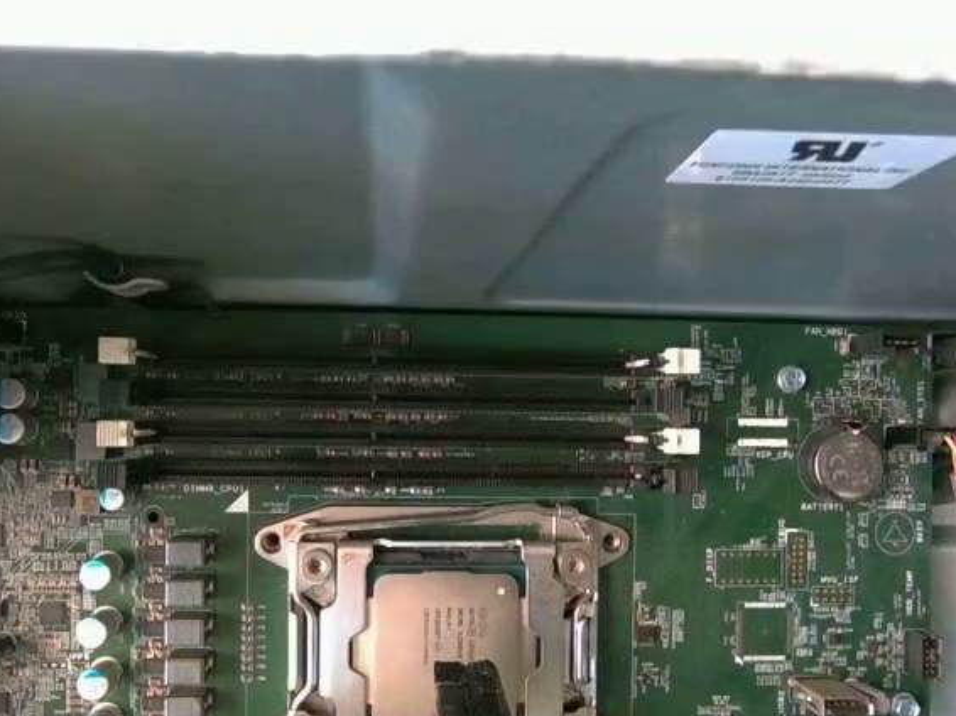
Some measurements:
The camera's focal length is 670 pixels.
**Grasp planning: width of the coin battery?**
Something like 2.4 centimetres.

**Estimate the camera's range to the green motherboard.**
Its depth is about 19.0 centimetres.

**What's the range from the camera to the cpu cover?**
I'd say 17.6 centimetres.

